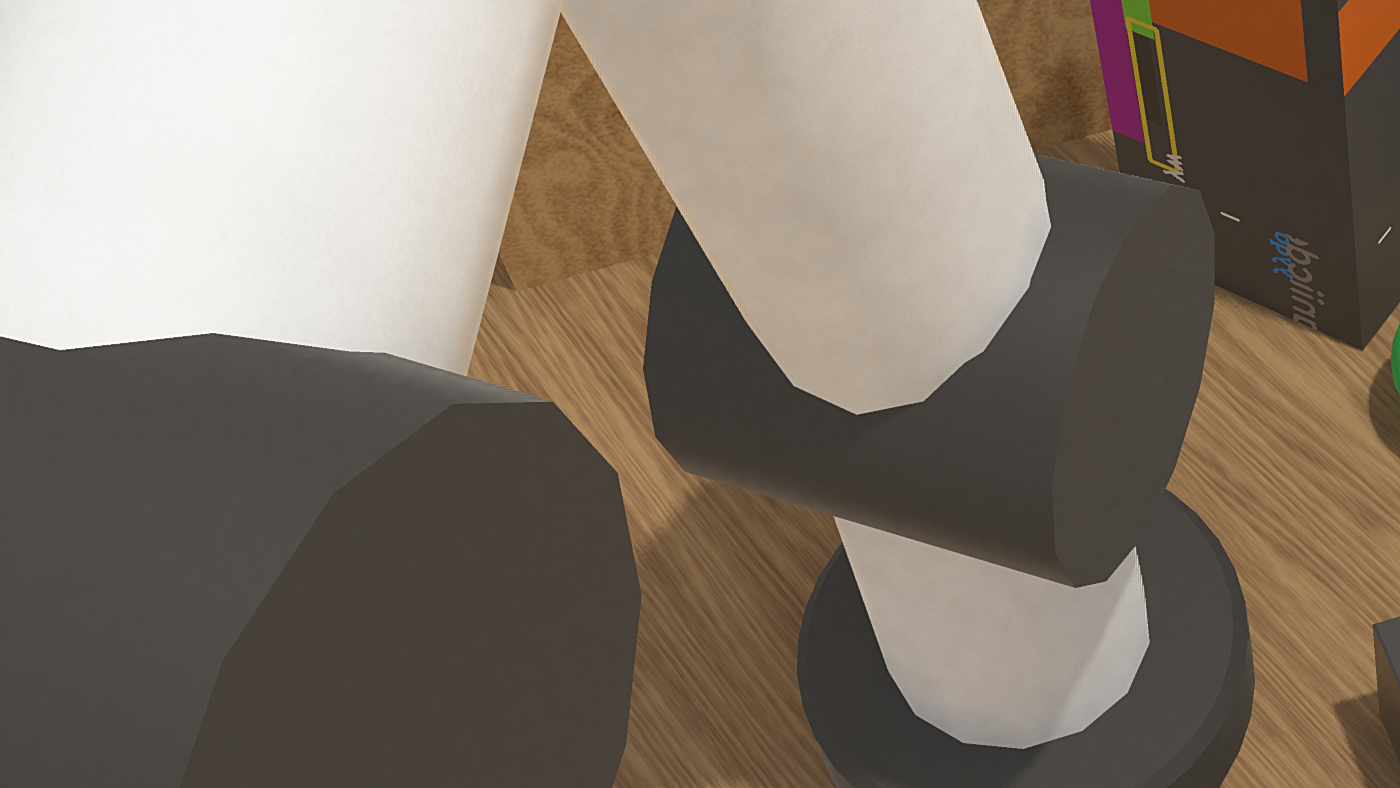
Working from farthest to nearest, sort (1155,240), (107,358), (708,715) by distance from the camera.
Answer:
(708,715) > (1155,240) > (107,358)

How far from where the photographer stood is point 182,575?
0.987 ft

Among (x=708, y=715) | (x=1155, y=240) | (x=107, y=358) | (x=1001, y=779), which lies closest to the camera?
(x=107, y=358)

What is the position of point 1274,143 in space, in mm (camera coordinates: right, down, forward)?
(178, -78, 829)

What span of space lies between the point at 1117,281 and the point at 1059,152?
1.107 ft

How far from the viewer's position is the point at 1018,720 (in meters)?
0.77

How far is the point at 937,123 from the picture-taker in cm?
56.7

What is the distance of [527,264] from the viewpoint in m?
0.98

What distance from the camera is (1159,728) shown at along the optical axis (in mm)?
780

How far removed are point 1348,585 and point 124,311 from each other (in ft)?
1.88

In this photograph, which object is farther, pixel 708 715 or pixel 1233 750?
pixel 708 715

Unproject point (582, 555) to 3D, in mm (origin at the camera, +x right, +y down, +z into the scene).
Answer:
(-16, 22, 358)

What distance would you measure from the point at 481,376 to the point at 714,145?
1.406 feet

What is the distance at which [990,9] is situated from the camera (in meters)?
0.91

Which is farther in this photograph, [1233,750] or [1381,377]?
[1381,377]

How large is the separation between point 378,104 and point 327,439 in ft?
0.20

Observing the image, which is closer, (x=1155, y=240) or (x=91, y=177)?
(x=91, y=177)

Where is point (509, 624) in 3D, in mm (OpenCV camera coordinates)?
(-25, 30, 346)

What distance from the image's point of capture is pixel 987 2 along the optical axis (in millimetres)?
911

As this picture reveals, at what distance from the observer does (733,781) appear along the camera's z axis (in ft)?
2.77

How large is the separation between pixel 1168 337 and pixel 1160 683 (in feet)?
0.48

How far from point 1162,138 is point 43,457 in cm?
60.4

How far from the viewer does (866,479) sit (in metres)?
0.67
